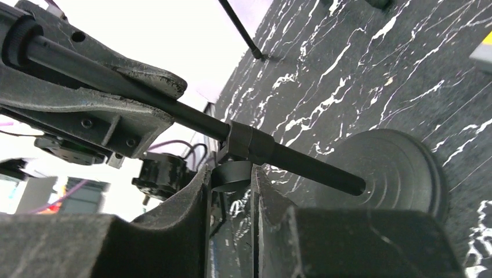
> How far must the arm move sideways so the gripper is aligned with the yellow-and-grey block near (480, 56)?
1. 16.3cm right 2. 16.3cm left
1. 16.3cm right
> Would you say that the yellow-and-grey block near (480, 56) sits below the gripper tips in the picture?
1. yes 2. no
2. no
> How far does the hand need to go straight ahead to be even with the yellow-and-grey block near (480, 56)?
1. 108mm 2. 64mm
2. 64mm
